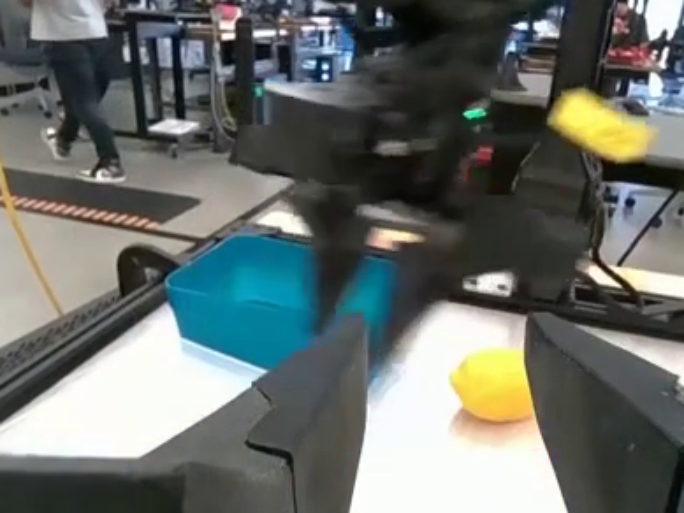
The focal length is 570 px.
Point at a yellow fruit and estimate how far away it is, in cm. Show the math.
Location: (487, 378)
Opposite edges: (483, 350), (497, 421)
Span in pixels = √((497 − 483)² + (421 − 350)²) = 72 px
True span ≈ 5.2 cm
Distance = focal length × true span / span in pixels = 570 × 5.2 / 72 = 41.2 cm
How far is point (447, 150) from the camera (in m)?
0.245
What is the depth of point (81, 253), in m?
2.553
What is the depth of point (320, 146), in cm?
21.5
